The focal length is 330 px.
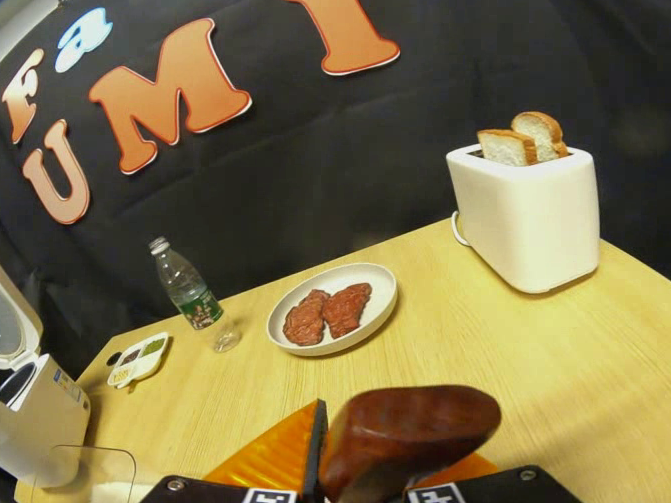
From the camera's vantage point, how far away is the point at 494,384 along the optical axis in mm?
242

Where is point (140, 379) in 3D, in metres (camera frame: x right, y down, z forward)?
(-0.392, 0.286, 0.509)

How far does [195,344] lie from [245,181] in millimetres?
401

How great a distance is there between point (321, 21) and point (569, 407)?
2.613 ft

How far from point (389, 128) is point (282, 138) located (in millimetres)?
220

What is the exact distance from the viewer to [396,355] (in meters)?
0.340

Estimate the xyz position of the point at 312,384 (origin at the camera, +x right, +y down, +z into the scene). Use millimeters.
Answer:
(-27, 177, 348)

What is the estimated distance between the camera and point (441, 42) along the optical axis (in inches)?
20.16

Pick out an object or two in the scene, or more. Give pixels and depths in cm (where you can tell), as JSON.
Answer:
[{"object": "wooden spoon", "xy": [402, 430]}, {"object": "table", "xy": [597, 375], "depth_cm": 18.7}]

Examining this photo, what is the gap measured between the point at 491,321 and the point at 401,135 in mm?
460

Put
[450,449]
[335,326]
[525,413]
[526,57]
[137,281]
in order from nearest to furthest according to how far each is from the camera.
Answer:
[450,449], [525,413], [335,326], [526,57], [137,281]

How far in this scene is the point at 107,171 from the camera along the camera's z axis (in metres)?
0.657

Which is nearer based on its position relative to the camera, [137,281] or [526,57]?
[526,57]

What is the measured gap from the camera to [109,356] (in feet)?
2.240

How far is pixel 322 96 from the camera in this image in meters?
0.584

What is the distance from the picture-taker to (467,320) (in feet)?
1.124

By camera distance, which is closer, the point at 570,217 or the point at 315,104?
the point at 570,217

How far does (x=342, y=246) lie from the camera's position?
721 millimetres
